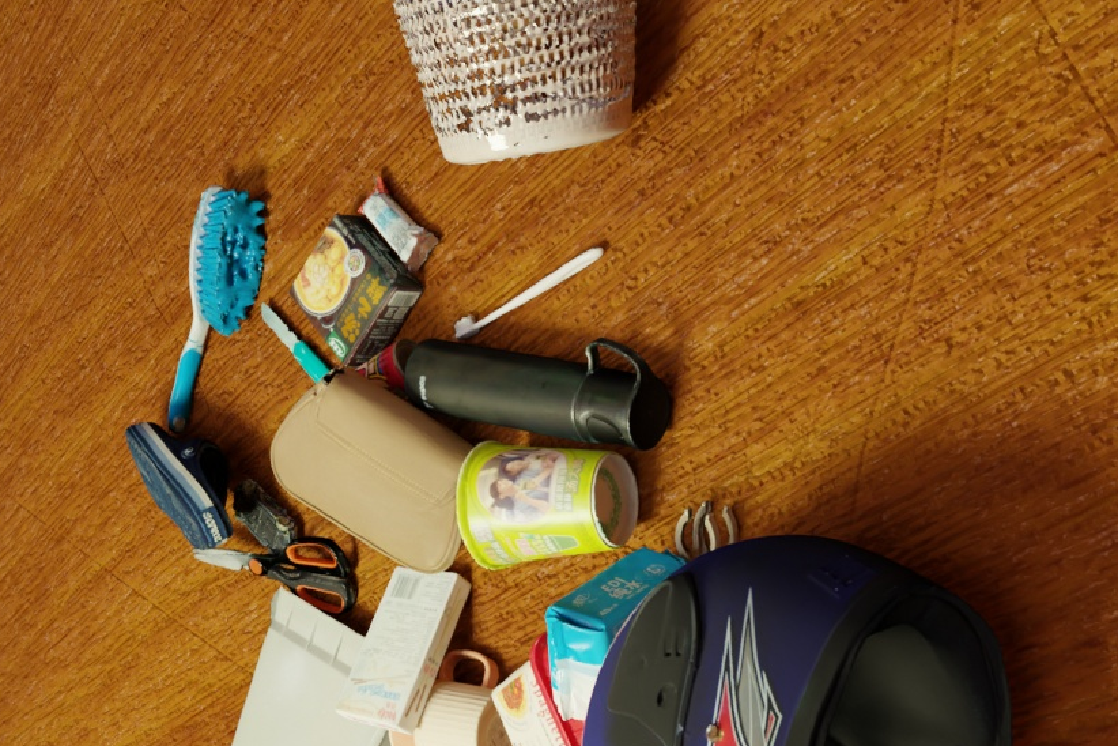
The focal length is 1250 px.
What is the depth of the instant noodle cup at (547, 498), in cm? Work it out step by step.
Edge pixels: (456, 506), (638, 506)
True size parallel to the image plane ~ 15.2 cm
Size in pixels = 638 - 456 = 182 px
Distance = focal length * true size / size in pixels = 1250 * 15.2 / 182 = 104.4 cm
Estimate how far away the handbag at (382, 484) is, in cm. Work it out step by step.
Edge pixels: (277, 430), (461, 547)
True size parallel to the image plane ~ 20.2 cm
Size in pixels = sqrt((461 - 277)**2 + (547 - 430)**2) = 218 px
Distance = focal length * true size / size in pixels = 1250 * 20.2 / 218 = 115.8 cm
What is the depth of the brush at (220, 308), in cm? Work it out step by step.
Edge pixels: (211, 186), (180, 432)
True size parallel to the image plane ~ 27.9 cm
Size in pixels = sqrt((211 - 180)**2 + (432 - 186)**2) = 248 px
Distance = focal length * true size / size in pixels = 1250 * 27.9 / 248 = 140.6 cm
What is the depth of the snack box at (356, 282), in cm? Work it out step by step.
Edge pixels: (315, 245), (394, 339)
True size parallel to the image plane ~ 12.2 cm
Size in pixels = sqrt((394 - 315)**2 + (339 - 245)**2) = 123 px
Distance = focal length * true size / size in pixels = 1250 * 12.2 / 123 = 124.0 cm
